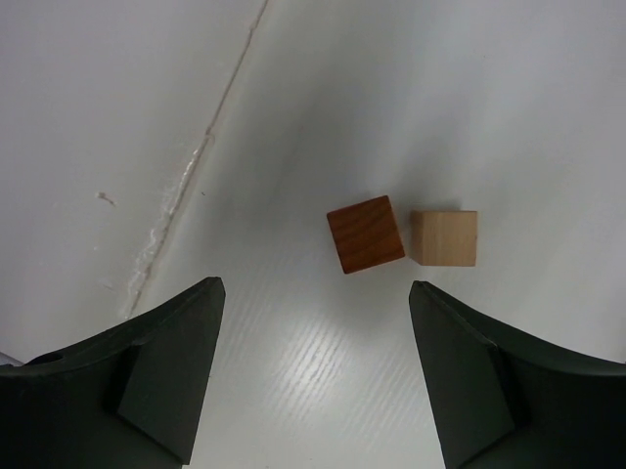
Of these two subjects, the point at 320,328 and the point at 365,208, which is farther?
the point at 320,328

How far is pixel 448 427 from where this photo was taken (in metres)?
0.105

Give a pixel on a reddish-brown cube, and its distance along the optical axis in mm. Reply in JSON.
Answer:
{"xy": [366, 233], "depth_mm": 173}

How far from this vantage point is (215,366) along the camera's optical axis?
0.243 metres

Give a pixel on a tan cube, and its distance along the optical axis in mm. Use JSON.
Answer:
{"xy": [444, 237], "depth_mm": 201}

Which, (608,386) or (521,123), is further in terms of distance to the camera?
(521,123)

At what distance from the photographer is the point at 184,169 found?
232 mm

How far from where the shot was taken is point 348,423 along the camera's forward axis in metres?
0.241

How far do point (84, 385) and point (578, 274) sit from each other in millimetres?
252

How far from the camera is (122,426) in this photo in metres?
0.075

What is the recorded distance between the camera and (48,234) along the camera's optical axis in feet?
0.778

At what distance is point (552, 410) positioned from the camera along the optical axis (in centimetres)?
6.0

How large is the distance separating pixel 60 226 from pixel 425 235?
0.220 metres

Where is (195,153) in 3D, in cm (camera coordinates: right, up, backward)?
(-7.5, 5.1, -23.0)

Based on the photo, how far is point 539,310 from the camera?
229 millimetres

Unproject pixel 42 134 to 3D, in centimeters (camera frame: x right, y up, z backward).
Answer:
(-17.0, 6.4, -23.2)

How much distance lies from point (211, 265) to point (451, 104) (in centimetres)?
17.3

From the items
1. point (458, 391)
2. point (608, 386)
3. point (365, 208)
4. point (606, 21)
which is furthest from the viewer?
point (606, 21)

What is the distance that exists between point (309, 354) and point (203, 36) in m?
0.201
